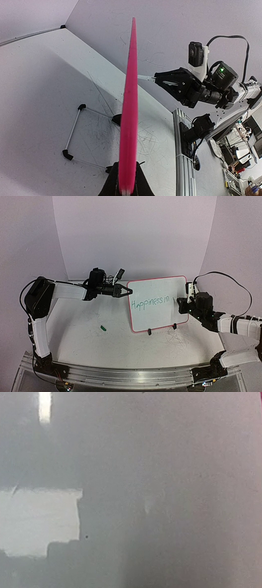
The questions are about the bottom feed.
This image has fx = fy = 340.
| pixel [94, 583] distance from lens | 14.1 cm. |
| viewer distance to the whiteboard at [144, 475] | 14.0 cm. |
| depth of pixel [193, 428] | 14.0 cm. |
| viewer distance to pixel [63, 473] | 13.7 cm. |
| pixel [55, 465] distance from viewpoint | 13.7 cm. |
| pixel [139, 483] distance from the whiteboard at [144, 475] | 0.4 cm. |
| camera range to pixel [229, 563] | 14.4 cm. |
